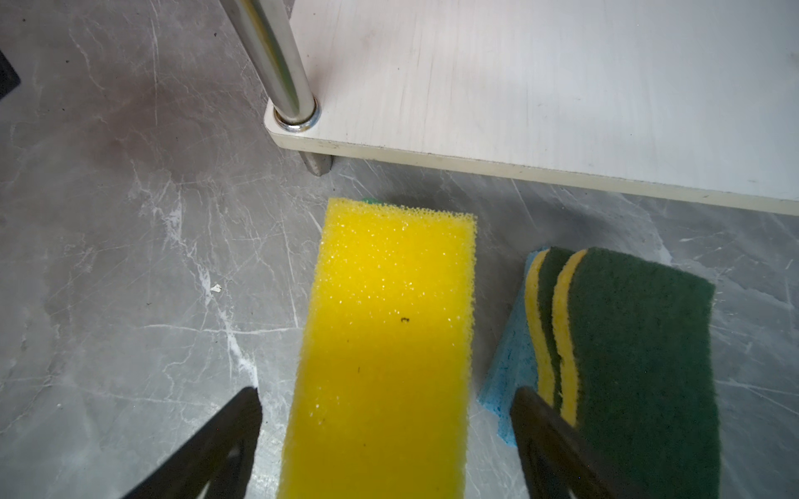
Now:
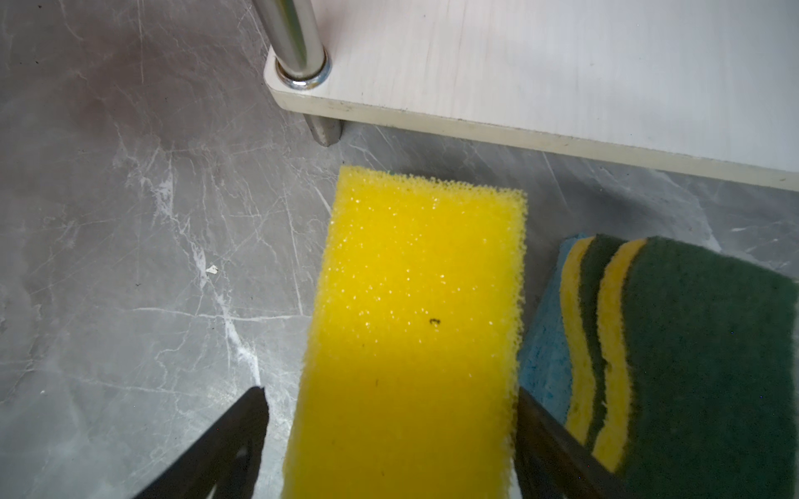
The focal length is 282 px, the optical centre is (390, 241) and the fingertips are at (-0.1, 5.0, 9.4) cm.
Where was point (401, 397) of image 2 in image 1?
[374, 381]
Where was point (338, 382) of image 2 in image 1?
[324, 370]
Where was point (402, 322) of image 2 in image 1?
[379, 321]
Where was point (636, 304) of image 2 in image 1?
[578, 304]
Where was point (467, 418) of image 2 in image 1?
[428, 396]
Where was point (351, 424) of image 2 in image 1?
[334, 404]
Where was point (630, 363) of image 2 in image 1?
[575, 355]
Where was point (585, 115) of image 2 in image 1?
[535, 146]
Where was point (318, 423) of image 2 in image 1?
[311, 405]
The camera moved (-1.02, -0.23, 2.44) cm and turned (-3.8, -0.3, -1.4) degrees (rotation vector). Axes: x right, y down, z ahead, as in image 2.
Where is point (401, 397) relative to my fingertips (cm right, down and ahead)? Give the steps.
In image 1: (374, 381)
Lens distortion: small
Without the rotation = (374, 381) rotated by (3.8, 0.3, 1.4) degrees = (373, 358)
Disparity in y = 358 - 397 = -39 px
Pixels from centre = 358 - 241 = 117 px
Depth = (focal length * move down - pixels from centre * move ahead) / disparity = (282 * (-0.23) - 117 * 2.44) / (-39) = (-64.86 - 285.48) / (-39) = -350.34 / (-39) = 9.0 cm
Right of the camera ≈ 0.4 cm
Down from the camera ≈ 4.7 cm
Offset = (right, down, depth) - fingertips = (0.4, 4.7, 9.0) - (-0.1, 5.0, 9.4) = (0.5, -0.3, -0.4) cm
Would the fingertips close on that exact spot? yes
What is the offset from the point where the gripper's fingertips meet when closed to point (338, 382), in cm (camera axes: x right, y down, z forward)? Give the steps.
In image 1: (324, 370)
Lens distortion: small
Without the rotation = (324, 370) rotated by (3.8, 0.3, 1.4) degrees = (325, 346)
Disparity in y = 346 - 382 = -36 px
Pixels from centre = 346 - 241 = 105 px
Depth = (focal length * move down - pixels from centre * move ahead) / disparity = (282 * (-0.23) - 105 * 2.44) / (-36) = (-64.86 - 256.2) / (-36) = -321.06 / (-36) = 8.9 cm
Right of the camera ≈ -1.6 cm
Down from the camera ≈ 4.2 cm
Offset = (right, down, depth) - fingertips = (-1.6, 4.2, 8.9) - (-0.1, 5.0, 9.4) = (-1.5, -0.8, -0.5) cm
Would the fingertips close on that exact spot? yes
